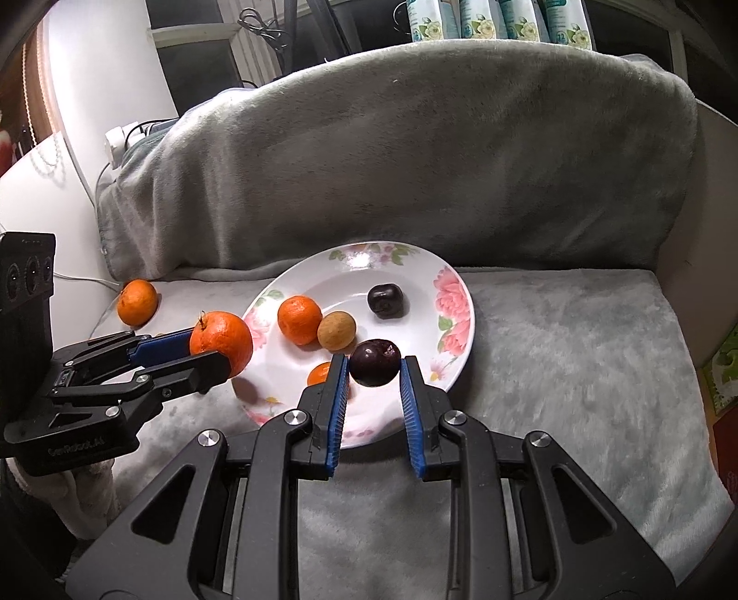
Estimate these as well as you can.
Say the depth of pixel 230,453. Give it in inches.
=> About 2.5in
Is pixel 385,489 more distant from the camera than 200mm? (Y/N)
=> N
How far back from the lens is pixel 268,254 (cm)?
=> About 30.4cm
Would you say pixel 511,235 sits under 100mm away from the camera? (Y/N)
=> N
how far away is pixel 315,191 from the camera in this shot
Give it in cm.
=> About 23.1cm
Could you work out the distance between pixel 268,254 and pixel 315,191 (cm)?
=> About 10.9cm
